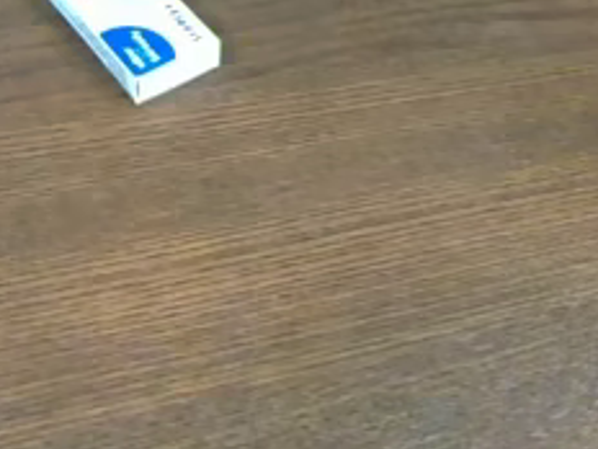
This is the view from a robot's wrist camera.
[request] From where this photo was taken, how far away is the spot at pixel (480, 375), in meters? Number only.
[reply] 0.222
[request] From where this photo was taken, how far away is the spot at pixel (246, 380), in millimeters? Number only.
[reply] 214
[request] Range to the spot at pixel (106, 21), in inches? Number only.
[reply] 10.0
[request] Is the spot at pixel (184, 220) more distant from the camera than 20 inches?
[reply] No.
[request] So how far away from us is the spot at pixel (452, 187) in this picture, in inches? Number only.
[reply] 10.0
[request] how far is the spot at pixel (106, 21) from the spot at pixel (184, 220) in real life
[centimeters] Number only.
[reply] 6.7
